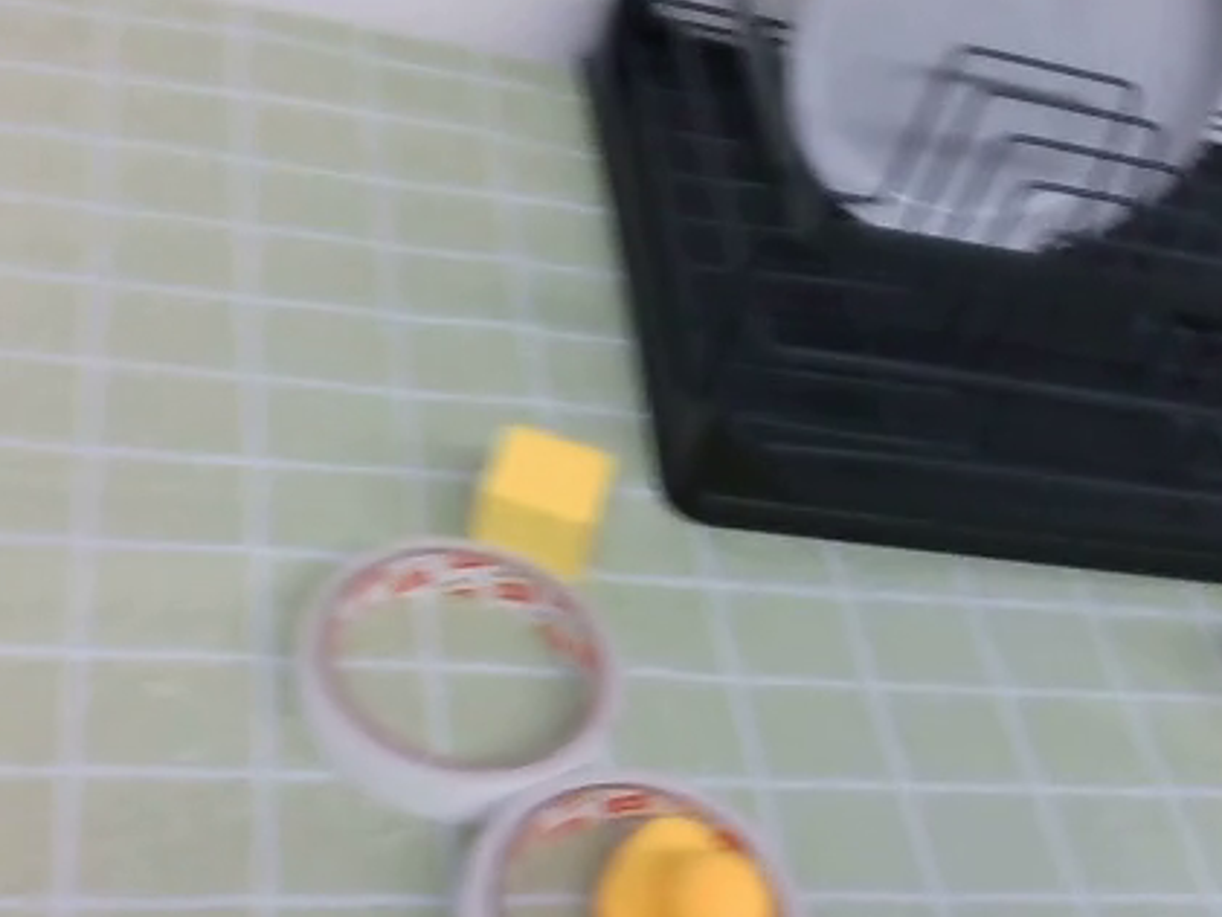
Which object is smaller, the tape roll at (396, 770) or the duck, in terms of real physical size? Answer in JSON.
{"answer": "duck"}
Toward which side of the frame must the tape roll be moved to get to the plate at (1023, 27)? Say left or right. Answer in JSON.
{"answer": "right"}
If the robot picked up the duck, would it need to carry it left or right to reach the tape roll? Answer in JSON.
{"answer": "left"}
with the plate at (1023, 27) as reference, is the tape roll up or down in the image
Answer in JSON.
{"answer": "down"}
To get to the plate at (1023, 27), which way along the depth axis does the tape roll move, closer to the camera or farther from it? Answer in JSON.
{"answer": "farther"}
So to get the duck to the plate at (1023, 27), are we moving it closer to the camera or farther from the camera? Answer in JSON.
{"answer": "farther"}
